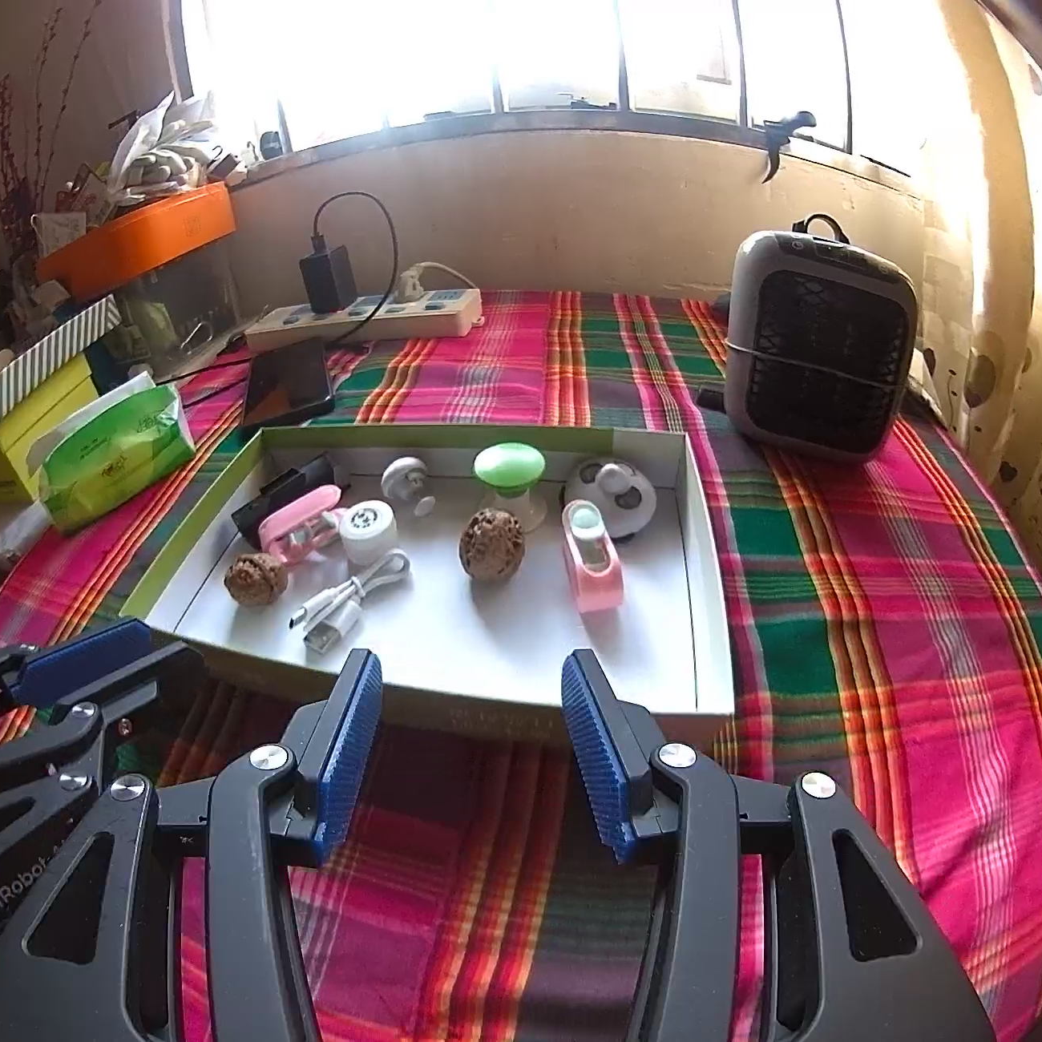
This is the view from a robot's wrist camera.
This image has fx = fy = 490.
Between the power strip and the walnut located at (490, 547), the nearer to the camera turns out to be the walnut.
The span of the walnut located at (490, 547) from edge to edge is 2.7 cm.
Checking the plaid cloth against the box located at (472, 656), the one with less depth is the plaid cloth.
